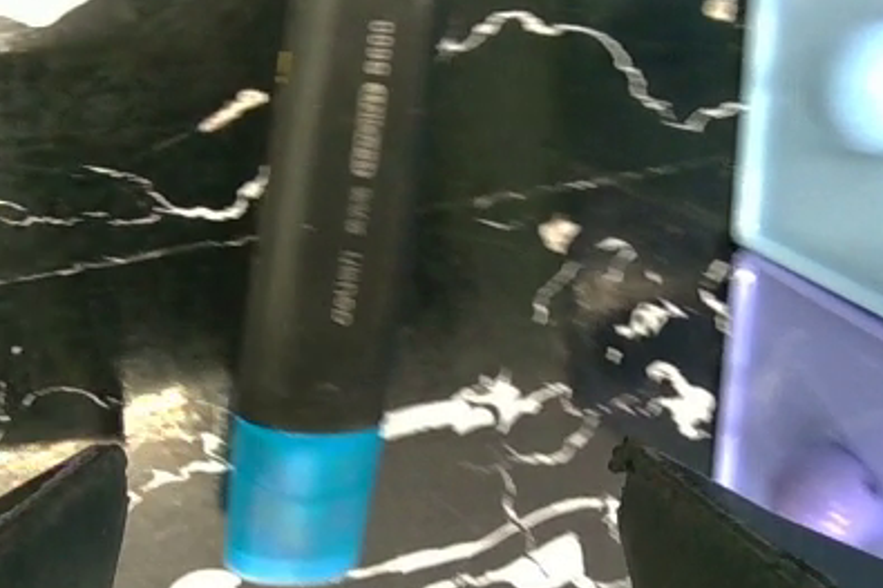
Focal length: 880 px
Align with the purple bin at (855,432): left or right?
Right.
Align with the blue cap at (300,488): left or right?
Left.
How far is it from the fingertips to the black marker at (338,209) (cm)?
4 cm.
